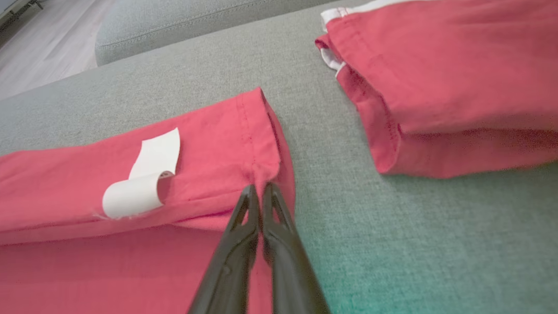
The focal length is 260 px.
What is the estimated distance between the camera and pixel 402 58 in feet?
0.448

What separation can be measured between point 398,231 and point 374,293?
3.0cm

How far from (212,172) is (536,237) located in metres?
0.143

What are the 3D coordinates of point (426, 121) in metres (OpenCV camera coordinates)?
(0.060, -0.015, 0.111)

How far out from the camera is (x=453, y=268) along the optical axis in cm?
10.8

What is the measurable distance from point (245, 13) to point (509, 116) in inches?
16.08

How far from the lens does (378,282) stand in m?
0.109

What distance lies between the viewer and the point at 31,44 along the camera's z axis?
163.1 cm

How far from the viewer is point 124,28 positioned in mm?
441

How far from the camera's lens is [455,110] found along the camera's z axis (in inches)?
4.21

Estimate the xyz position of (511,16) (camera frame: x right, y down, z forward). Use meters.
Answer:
(0.129, -0.078, 0.149)

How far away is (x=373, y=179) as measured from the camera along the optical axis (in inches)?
5.38

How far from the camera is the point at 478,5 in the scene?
0.533 ft

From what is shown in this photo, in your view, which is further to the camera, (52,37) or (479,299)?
(52,37)

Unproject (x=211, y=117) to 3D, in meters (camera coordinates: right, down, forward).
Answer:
(-0.040, -0.023, 0.151)

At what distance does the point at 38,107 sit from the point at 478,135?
37.8cm

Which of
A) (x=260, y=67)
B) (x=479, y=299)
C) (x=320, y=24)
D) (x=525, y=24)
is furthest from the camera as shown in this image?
(x=320, y=24)

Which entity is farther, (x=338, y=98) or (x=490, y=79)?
(x=338, y=98)

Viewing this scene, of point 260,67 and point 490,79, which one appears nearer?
point 490,79

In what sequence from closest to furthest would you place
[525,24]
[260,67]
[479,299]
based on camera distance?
[479,299]
[525,24]
[260,67]

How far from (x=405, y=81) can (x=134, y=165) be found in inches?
5.59

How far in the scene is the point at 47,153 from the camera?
0.530 ft

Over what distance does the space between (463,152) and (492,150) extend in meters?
0.010
